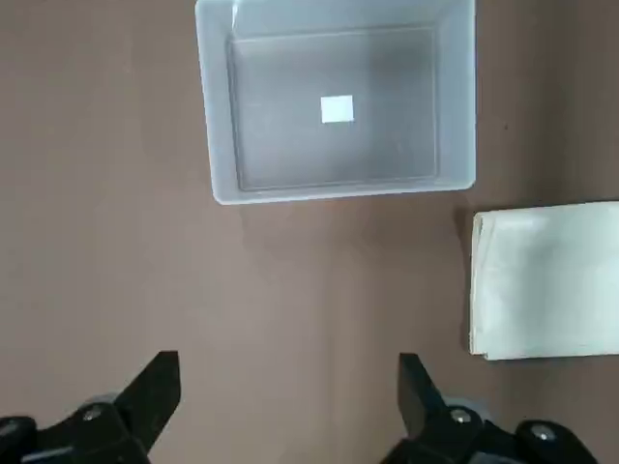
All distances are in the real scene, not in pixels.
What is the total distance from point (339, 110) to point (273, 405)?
1.564 ft

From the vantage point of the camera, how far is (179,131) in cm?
54.7

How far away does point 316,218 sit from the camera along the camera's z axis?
1.860ft

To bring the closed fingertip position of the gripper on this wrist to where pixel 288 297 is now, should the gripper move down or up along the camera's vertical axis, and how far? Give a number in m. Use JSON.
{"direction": "down", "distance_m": 0.043}

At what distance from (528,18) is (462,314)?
440 mm

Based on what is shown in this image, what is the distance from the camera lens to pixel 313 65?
1.756ft

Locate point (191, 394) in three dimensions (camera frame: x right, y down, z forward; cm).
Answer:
(-19.6, 25.8, 61.0)

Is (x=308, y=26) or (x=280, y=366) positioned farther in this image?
(x=280, y=366)

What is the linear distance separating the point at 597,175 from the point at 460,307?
28.2cm

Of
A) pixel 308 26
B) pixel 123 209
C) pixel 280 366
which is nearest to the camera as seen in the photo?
pixel 308 26

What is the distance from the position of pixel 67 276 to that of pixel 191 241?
20.5 centimetres

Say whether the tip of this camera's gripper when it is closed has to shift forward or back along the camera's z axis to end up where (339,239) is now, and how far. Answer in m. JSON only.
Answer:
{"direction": "forward", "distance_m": 0.416}

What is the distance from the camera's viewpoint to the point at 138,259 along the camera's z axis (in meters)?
0.58

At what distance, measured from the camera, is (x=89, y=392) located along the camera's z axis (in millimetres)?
609

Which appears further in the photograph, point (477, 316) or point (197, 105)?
point (477, 316)

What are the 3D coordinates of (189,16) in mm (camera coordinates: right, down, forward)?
(-172, -311, 524)

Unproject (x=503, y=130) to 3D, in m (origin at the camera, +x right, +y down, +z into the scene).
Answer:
(0.282, -0.156, 0.547)

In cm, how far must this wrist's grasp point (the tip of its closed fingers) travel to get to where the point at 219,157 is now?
37.3

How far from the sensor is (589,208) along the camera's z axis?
1.820 ft

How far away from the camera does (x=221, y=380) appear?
60.6cm

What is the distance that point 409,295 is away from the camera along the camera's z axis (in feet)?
1.92

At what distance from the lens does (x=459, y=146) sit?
1.594 ft

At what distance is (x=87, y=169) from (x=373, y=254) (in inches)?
17.65

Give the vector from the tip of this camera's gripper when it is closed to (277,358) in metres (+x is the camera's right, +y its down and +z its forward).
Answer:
(-0.046, 0.143, 0.444)

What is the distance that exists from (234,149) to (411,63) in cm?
28.3

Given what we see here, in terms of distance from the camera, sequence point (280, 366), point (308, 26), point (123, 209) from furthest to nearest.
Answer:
point (280, 366), point (123, 209), point (308, 26)
